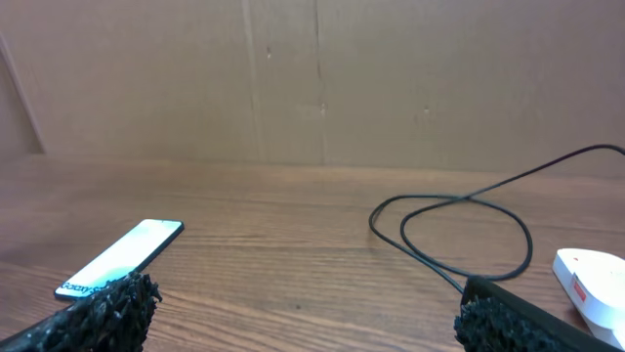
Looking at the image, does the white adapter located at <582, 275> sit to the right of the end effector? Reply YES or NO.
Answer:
YES
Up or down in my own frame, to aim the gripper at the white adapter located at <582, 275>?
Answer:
Down
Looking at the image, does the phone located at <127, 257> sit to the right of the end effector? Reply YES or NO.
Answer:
NO
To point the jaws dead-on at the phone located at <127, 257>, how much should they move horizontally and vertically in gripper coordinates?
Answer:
Left 9.5 in; down 7.8 in
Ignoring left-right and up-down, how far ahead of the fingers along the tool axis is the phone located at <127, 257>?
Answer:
Around 10.1 in
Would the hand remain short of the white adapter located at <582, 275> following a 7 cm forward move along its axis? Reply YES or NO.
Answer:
YES
